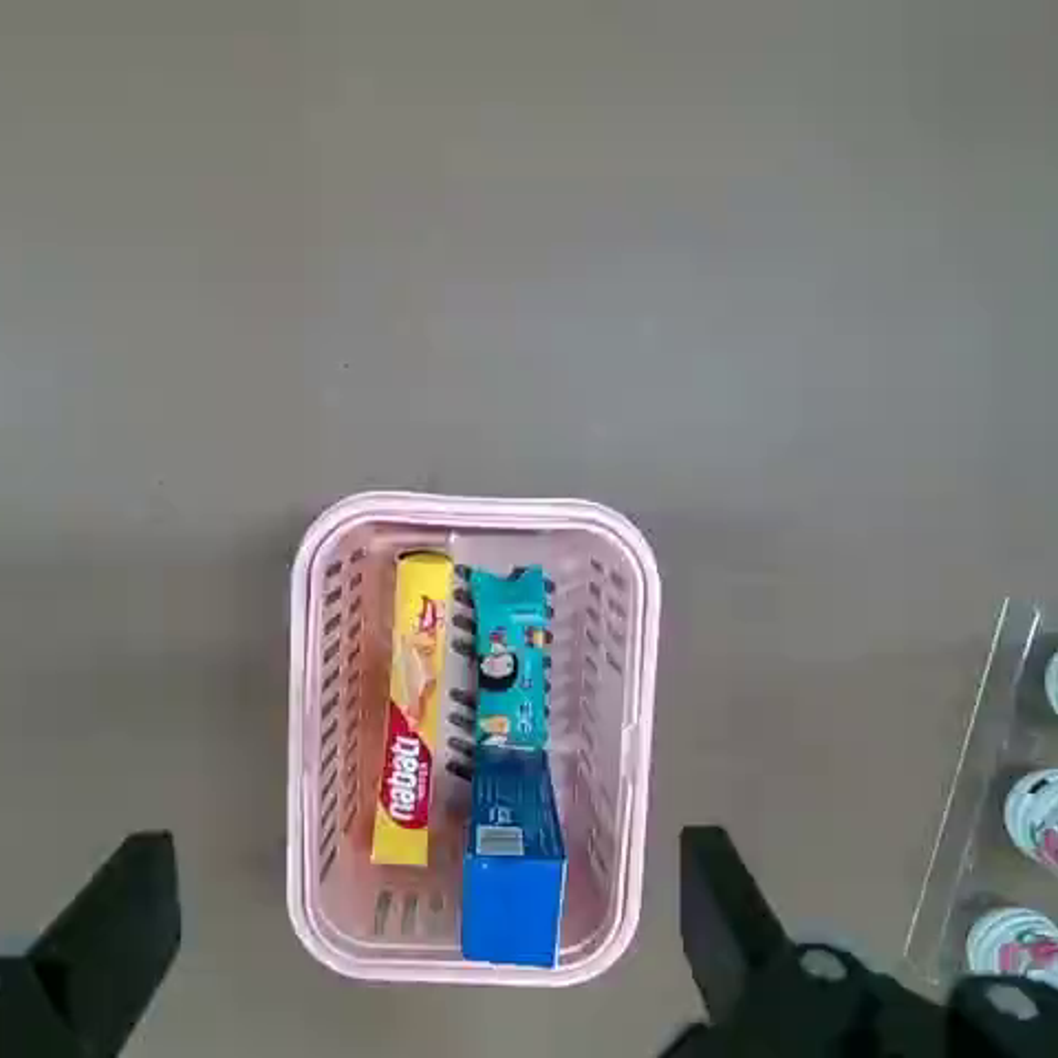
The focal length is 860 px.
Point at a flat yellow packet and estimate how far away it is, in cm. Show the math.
Position in the image: (415, 739)
Edge pixels: (398, 865), (426, 554)
Size in pixels = sqrt((426 - 398)^2 + (865 - 554)^2) = 312 px
Real size ≈ 19.9 cm
Depth = focal length * real size / size in pixels = 860 * 19.9 / 312 = 54.9 cm
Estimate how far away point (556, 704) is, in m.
0.62
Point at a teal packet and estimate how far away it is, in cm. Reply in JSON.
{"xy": [505, 662], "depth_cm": 58.1}
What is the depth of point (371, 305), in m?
0.59
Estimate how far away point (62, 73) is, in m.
0.58
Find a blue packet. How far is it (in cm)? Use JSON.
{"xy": [514, 889], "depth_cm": 45.4}
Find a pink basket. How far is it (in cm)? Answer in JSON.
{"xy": [472, 739], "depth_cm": 62.5}
